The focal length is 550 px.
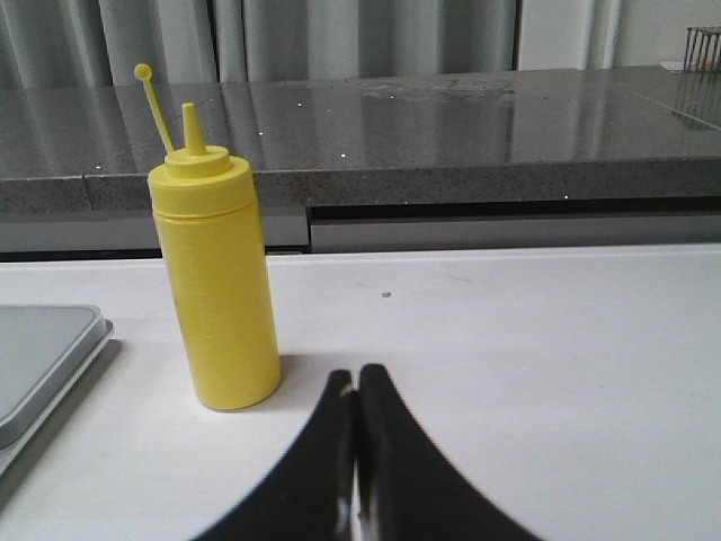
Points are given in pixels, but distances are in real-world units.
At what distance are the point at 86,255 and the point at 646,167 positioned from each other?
0.595 m

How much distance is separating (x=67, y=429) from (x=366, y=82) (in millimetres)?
820

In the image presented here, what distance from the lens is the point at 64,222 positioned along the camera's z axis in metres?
0.606

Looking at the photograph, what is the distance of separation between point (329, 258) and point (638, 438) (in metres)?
0.338

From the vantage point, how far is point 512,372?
16.13 inches

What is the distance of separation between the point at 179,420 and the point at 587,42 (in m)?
1.020

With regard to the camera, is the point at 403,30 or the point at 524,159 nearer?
the point at 524,159

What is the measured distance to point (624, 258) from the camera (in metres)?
0.560

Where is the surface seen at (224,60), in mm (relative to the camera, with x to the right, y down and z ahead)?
(-263, -392, 1110)

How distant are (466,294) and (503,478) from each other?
0.211 metres

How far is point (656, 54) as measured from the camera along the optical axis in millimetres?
1097

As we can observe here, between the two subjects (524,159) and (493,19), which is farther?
(493,19)

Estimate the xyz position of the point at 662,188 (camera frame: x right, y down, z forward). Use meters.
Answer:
(0.300, -0.067, 0.549)

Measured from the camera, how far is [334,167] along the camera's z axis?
1.858ft

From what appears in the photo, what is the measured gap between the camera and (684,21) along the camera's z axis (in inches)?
42.18

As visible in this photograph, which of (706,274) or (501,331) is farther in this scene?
(706,274)

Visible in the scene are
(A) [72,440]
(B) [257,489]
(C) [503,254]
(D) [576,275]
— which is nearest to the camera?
(B) [257,489]

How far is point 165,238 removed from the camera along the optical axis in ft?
1.087

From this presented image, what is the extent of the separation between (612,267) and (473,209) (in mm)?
148

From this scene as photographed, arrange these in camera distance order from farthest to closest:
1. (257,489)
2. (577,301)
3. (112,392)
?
(577,301) → (112,392) → (257,489)

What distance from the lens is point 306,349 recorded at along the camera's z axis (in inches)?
17.57

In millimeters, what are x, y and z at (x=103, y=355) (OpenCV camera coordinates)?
(-205, 79, 451)

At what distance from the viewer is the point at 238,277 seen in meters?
0.342
